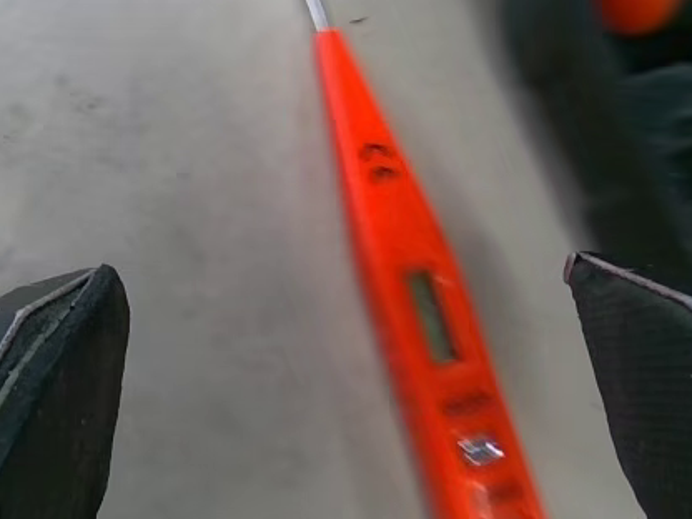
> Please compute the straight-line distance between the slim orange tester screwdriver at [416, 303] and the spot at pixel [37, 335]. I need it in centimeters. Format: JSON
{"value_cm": 7.2}
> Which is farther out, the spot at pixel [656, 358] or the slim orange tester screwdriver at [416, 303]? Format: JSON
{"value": "slim orange tester screwdriver at [416, 303]"}
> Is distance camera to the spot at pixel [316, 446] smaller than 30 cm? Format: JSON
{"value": true}
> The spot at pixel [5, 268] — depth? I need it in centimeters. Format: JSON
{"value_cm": 10.8}
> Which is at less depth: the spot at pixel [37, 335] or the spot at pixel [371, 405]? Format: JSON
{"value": "spot at pixel [37, 335]"}
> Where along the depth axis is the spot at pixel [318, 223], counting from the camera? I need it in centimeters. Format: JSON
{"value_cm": 12.6}
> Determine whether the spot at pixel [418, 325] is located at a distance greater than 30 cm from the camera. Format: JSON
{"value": false}
